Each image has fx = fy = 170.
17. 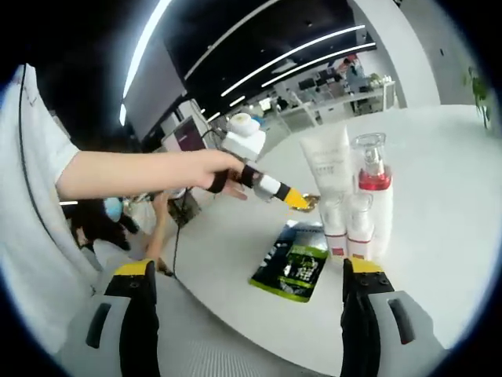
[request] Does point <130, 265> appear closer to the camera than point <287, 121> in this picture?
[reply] Yes.
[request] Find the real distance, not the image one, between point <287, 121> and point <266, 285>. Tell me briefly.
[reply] Looks like 2130 mm.
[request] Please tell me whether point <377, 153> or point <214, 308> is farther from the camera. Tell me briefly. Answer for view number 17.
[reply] That's point <214, 308>.
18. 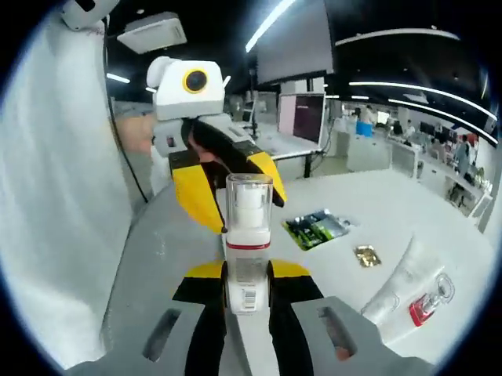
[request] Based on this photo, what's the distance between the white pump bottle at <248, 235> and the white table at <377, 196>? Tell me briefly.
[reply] Somewhere around 685 mm.
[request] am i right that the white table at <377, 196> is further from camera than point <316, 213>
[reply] Yes.
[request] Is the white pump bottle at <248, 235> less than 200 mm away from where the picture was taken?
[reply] Yes.
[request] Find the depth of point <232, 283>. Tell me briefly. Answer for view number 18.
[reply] 99 mm.
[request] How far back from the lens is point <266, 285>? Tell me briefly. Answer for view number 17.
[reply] About 235 mm.
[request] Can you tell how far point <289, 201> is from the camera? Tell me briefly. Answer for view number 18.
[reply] Around 533 mm.
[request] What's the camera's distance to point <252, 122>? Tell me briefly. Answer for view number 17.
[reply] Maybe 268 mm.
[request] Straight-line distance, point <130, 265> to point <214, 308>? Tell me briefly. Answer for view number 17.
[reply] Roughly 217 mm.
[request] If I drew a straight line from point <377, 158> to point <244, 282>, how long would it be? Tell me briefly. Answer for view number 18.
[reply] Roughly 2837 mm in a straight line.
